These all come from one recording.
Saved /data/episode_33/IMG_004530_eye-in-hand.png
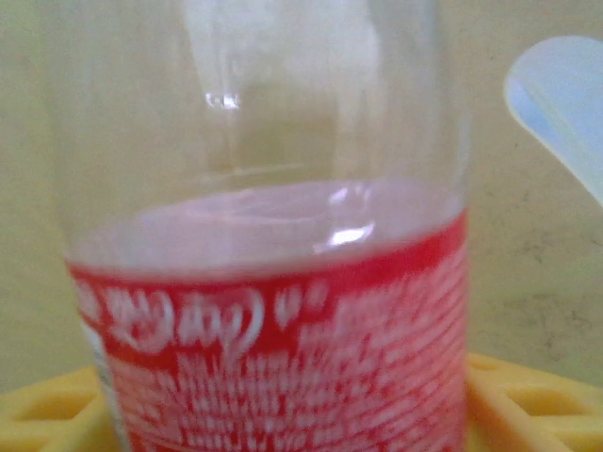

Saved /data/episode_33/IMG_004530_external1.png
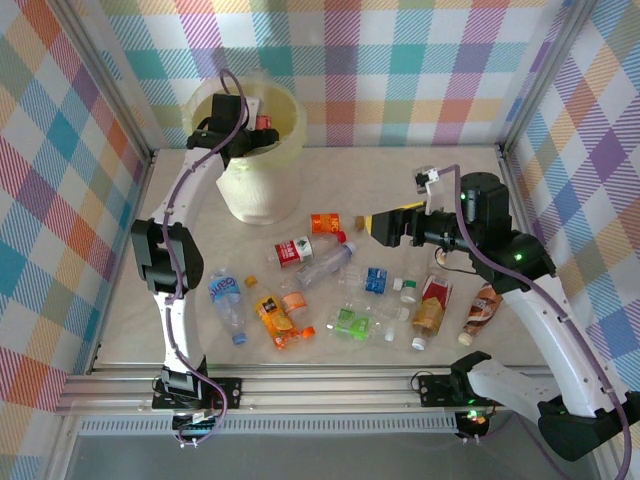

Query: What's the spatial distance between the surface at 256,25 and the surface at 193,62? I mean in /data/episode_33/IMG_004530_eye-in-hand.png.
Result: 0.029 metres.
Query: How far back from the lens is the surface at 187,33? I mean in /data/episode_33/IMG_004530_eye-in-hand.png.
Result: 0.148 metres.
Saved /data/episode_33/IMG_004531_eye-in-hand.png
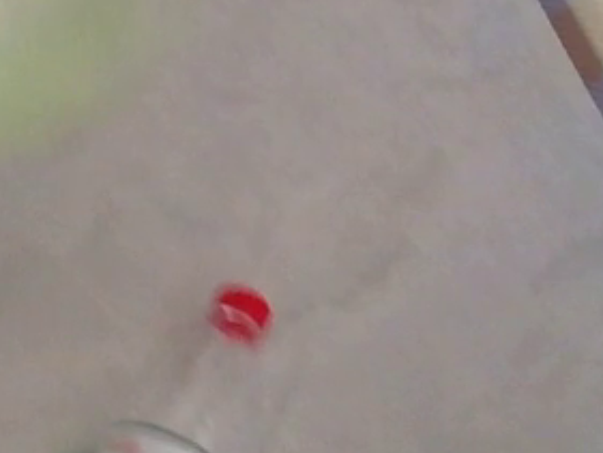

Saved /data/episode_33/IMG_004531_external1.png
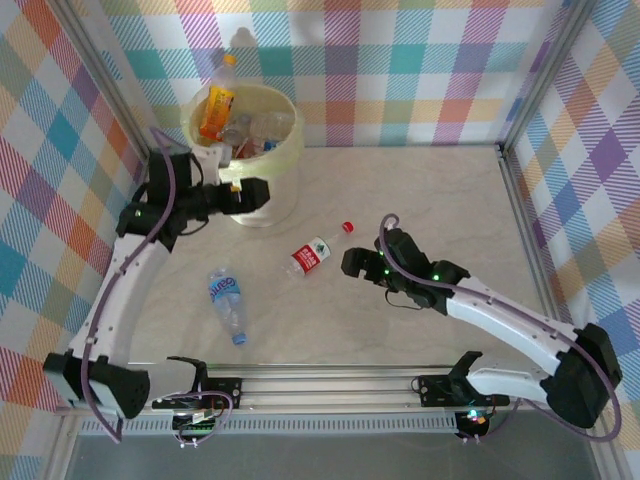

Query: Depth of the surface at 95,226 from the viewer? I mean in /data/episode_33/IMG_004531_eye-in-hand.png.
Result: 0.468 metres.
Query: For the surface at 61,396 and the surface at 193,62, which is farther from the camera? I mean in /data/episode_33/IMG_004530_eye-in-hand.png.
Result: The surface at 193,62.
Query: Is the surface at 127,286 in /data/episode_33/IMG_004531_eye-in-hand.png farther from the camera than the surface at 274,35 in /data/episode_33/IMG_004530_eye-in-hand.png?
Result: Yes.
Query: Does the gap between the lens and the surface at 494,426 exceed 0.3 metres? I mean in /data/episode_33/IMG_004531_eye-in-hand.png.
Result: Yes.
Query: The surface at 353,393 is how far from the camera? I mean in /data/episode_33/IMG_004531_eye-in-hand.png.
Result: 0.517 metres.
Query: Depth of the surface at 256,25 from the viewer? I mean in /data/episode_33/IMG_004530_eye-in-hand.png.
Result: 0.146 metres.
